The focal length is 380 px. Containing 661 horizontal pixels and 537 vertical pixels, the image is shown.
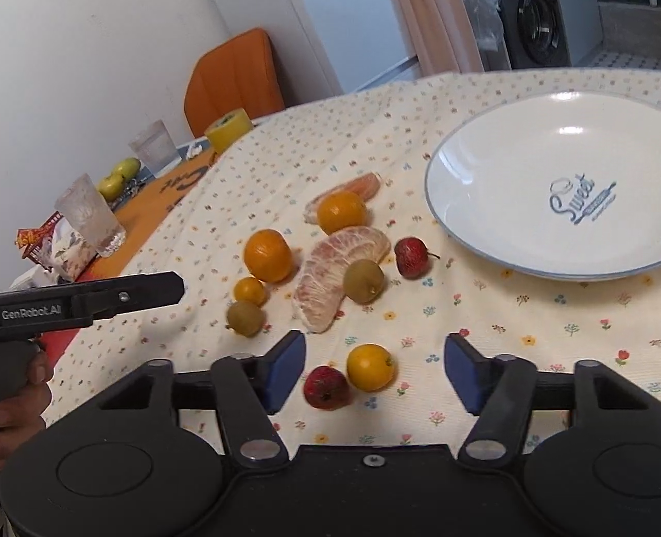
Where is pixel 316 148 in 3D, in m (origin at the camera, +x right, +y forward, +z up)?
(-0.019, 0.460, 0.148)

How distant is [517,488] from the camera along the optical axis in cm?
4.6

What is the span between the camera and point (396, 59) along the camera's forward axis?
1.07 metres

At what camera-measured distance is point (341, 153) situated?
39.9 cm

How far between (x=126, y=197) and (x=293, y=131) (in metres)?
0.46

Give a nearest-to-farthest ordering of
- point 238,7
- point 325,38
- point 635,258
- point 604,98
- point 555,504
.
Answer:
point 555,504 < point 635,258 < point 604,98 < point 325,38 < point 238,7

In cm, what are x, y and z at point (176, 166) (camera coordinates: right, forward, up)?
(-32.0, 72.5, 20.2)

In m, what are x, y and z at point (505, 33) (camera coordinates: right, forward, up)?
(0.695, 1.241, 0.966)

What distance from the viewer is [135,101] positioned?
1156mm

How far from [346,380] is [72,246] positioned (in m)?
0.59

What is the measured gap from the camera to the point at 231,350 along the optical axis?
27.3 centimetres

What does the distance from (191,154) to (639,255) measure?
736 millimetres

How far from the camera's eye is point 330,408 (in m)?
0.20

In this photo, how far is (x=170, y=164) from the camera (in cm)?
73.3

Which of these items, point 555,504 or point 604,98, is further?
point 604,98

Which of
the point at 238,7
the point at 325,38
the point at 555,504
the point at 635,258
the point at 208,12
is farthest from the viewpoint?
the point at 208,12

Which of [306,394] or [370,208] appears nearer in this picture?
[306,394]

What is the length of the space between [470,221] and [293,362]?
16.2cm

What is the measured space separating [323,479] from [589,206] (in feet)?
0.80

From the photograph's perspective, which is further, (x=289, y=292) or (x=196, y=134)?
(x=196, y=134)

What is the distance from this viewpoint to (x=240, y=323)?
26.9 centimetres

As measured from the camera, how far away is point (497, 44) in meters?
1.22

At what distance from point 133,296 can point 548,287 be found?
22.7 centimetres
